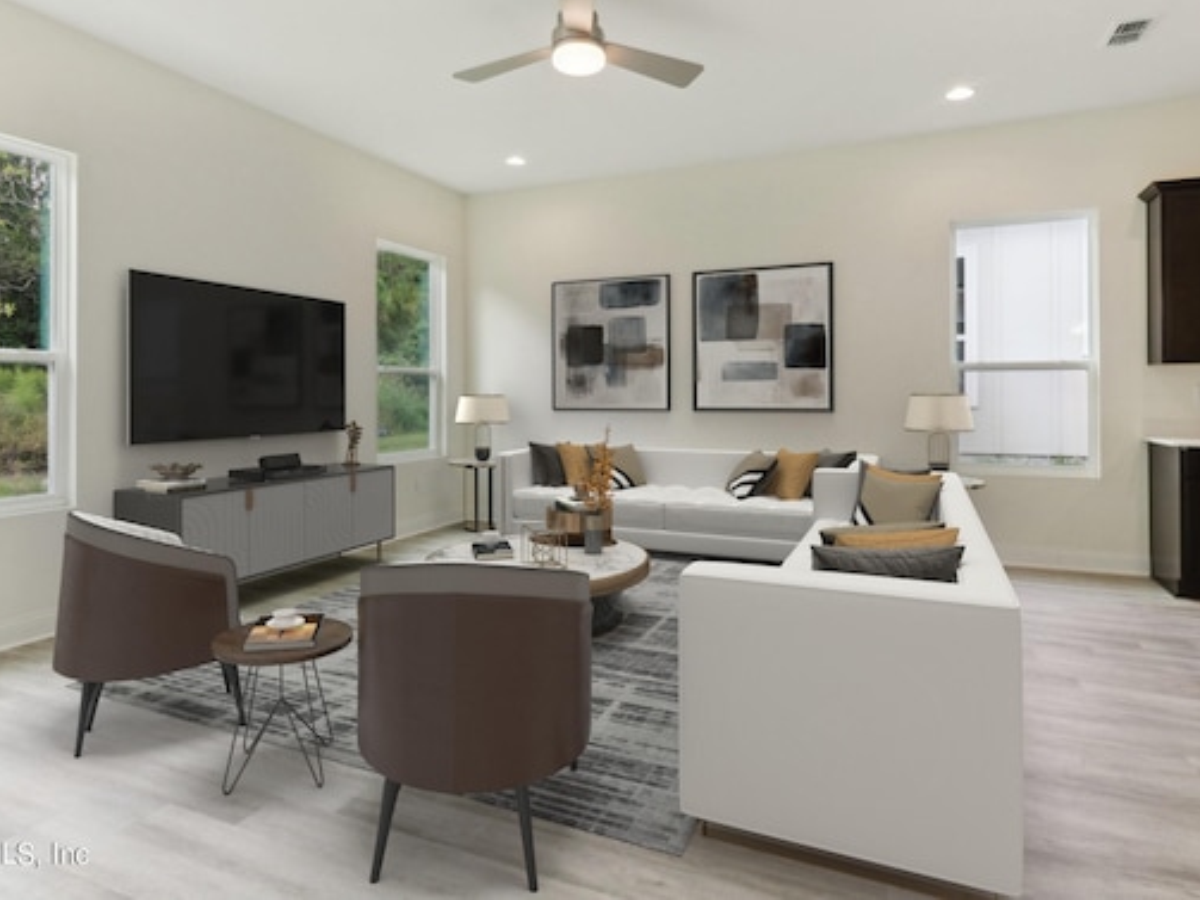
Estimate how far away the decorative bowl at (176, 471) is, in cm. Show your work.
Opposite edges: (150, 468), (203, 467)
Real size ≈ 29.1 cm
Apparent size = sqrt((203 - 150)^2 + (468 - 467)^2) = 53 px
Focal length ≈ 730 px
Distance from the camera = focal length * real size / apparent size = 730 * 29.1 / 53 = 400.8 cm
